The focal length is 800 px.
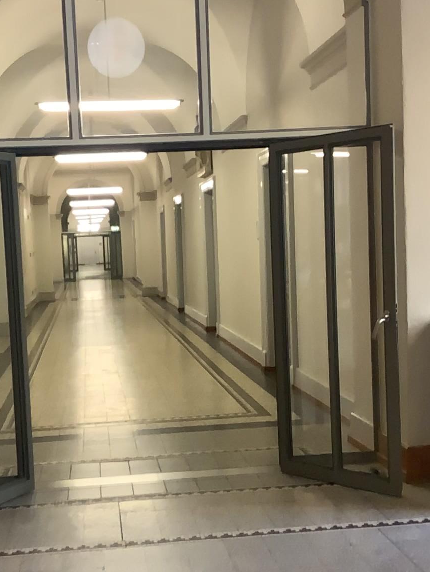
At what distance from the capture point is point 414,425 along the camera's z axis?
4851 mm

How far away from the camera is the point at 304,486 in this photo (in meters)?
4.77

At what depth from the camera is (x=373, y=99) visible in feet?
16.3

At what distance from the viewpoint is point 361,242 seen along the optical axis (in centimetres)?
471

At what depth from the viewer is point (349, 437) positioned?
487 centimetres

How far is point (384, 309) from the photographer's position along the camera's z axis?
4.56 meters

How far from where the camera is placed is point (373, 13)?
4.97 meters

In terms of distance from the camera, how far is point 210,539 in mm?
4015

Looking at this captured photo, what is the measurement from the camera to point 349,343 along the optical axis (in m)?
4.81
